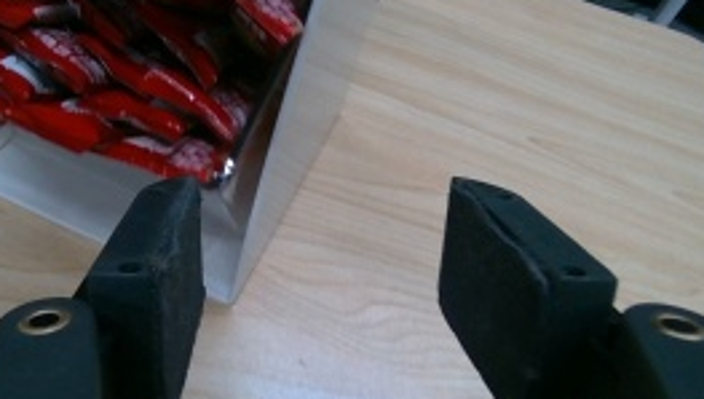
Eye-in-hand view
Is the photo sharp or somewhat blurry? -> The photo is somewhat blurry, with soft fine detail.
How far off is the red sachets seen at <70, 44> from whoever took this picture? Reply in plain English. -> The red sachets seen at <70, 44> lies at roughly 0.137 m from the camera.
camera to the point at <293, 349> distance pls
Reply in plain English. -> Looking through the camera, the point at <293, 349> is about 0.206 m away.
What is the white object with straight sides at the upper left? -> An open box
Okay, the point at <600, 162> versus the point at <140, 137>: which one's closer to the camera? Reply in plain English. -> Between the point at <600, 162> and the point at <140, 137>, the one closer to the camera is the point at <140, 137>.
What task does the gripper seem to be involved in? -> It may be about to pick up a small red packet from a box, or it may have just put one in.
